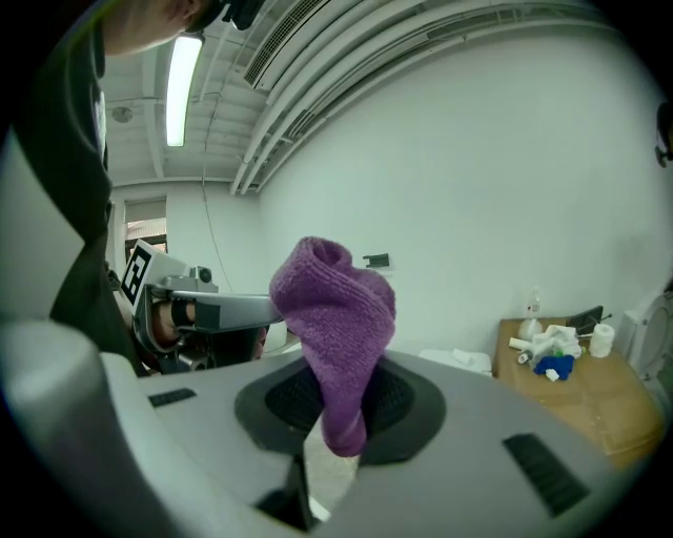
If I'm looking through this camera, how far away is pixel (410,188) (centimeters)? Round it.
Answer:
91
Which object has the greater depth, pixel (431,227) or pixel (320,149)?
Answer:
pixel (320,149)
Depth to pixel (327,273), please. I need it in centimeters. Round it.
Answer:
7
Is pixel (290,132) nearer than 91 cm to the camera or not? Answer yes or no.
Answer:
No.
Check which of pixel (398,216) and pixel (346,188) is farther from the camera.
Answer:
pixel (346,188)
